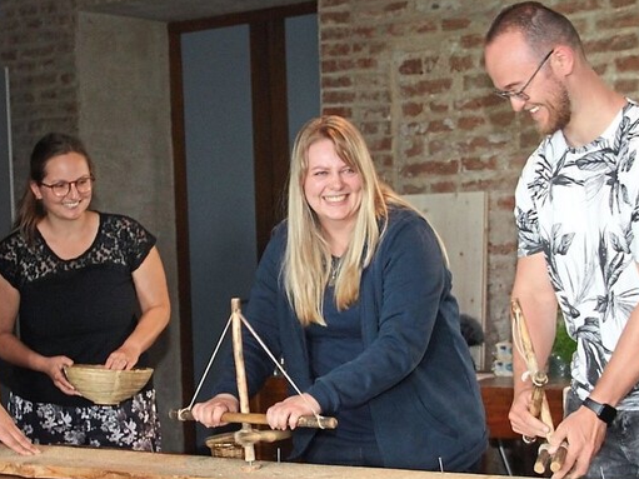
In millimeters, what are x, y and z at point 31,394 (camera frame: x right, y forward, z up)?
(-881, 4284, -475)

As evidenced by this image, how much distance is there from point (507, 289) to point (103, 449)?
2.54 metres

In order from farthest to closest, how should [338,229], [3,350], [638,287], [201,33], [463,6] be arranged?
1. [201,33]
2. [463,6]
3. [3,350]
4. [338,229]
5. [638,287]

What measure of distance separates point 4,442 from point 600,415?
1.56 m

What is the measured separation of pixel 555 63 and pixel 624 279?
17.8 inches

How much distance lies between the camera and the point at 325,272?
10.9ft

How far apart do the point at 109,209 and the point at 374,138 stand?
158 centimetres

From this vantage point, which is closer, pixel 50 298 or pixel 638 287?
pixel 638 287

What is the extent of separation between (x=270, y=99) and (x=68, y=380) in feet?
9.94

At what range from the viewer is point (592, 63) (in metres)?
5.32

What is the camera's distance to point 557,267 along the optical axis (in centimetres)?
295

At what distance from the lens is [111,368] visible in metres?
4.01

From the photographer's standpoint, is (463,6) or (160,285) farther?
(463,6)

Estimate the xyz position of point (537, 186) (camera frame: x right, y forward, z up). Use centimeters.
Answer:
(46, 300, 11)

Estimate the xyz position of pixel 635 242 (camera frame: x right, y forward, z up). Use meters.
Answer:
(0.61, 2.71, 0.00)

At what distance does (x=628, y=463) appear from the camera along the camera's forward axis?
113 inches

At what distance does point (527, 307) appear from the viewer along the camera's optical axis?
314cm

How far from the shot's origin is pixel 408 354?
3079 mm

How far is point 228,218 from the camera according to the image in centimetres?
706

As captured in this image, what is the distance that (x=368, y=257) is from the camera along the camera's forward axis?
3.24m

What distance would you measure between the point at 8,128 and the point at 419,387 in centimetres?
327

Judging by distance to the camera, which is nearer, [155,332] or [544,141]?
[544,141]

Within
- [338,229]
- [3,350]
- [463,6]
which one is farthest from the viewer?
[463,6]
